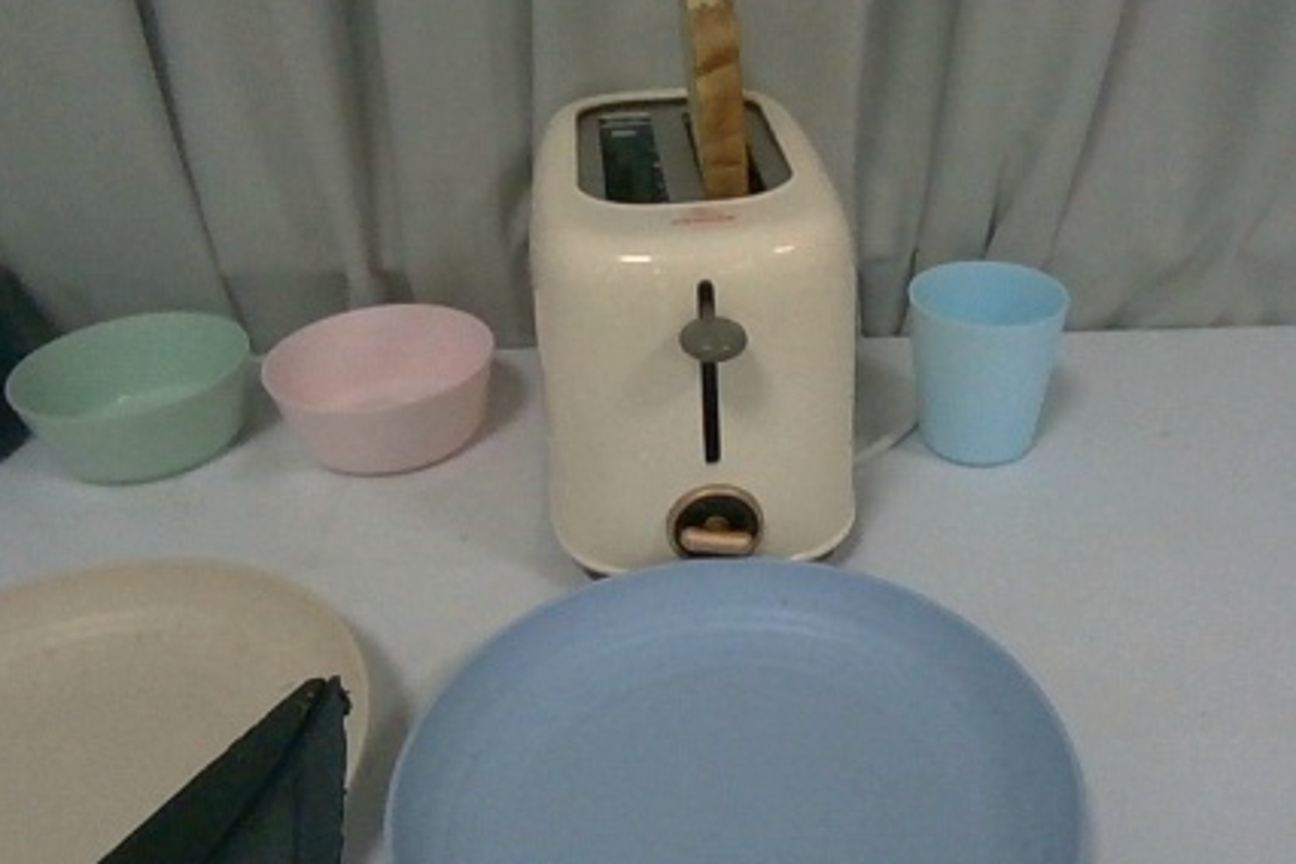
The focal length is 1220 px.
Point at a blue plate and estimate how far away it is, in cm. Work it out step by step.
Pixel: (731, 825)
Endpoints: (390, 836), (1084, 836)
Size in the image = 1084 - 390 = 694 px
True size: about 22.0 cm
Distance from the camera = focal length * true size / size in the image = 1220 * 22.0 / 694 = 38.7 cm
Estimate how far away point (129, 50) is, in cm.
60.5
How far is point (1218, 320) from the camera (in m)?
0.725
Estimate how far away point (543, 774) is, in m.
0.427
